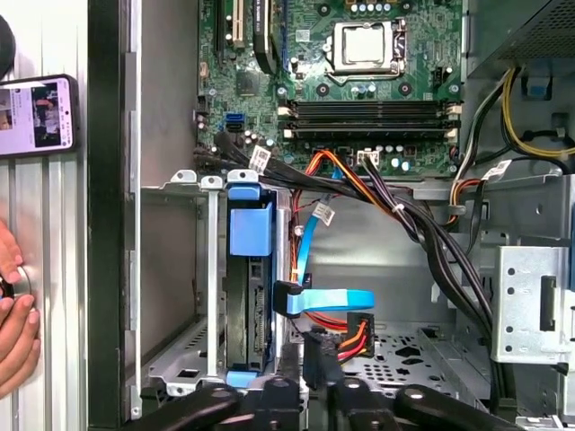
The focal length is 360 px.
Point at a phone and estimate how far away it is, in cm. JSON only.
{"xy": [35, 114], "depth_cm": 36.3}
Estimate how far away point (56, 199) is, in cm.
37.8
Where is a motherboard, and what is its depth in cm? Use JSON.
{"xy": [358, 81], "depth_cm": 32.6}
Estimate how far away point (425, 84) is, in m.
0.321
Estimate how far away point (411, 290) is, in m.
0.345
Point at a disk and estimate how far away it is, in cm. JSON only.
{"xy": [249, 295], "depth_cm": 20.4}
